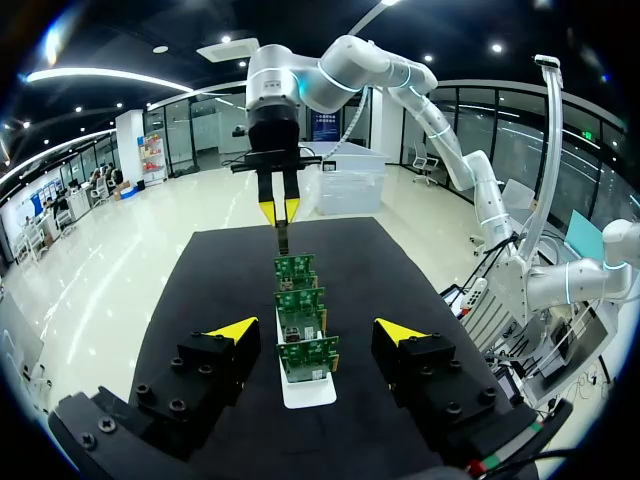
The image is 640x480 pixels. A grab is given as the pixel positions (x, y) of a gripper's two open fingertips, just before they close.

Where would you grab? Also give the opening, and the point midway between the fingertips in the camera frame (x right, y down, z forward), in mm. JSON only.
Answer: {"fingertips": [[269, 356], [345, 343]], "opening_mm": 87, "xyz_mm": [-16, 120, 213]}

